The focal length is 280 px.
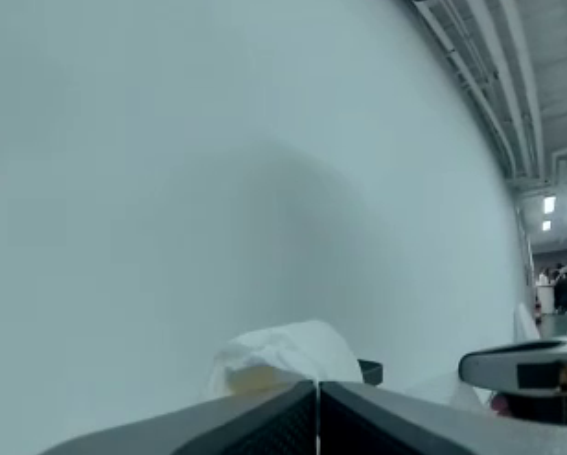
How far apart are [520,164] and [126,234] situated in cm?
421.7

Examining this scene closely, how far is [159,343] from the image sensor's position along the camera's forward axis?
23.3cm

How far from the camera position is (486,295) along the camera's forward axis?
116.0 centimetres

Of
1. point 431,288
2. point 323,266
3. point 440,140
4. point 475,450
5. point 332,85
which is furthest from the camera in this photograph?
point 440,140

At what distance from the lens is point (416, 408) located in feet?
0.233

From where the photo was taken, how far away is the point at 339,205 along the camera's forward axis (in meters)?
0.446

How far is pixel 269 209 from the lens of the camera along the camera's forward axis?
348 millimetres

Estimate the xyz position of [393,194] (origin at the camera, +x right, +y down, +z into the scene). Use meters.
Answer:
(0.245, -0.076, 0.592)

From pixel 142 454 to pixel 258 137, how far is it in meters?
0.351

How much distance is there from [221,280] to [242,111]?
21.5 centimetres

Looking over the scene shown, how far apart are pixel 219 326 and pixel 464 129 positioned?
1.860 metres

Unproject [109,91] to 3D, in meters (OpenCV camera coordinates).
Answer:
(-0.174, -0.136, 0.241)

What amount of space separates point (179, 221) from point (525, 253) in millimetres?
4840

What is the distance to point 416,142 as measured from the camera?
0.778m

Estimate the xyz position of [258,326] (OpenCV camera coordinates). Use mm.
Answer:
(-29, 113, 306)

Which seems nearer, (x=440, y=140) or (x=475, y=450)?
(x=475, y=450)

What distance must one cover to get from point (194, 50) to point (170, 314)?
31.0cm

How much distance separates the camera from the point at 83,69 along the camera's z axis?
0.738ft

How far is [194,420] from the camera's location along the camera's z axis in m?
0.068

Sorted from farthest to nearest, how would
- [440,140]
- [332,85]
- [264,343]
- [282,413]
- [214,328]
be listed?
[440,140] → [332,85] → [214,328] → [264,343] → [282,413]

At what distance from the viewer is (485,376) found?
157mm

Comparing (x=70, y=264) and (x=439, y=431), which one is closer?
(x=439, y=431)

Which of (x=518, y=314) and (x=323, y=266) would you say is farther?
(x=518, y=314)
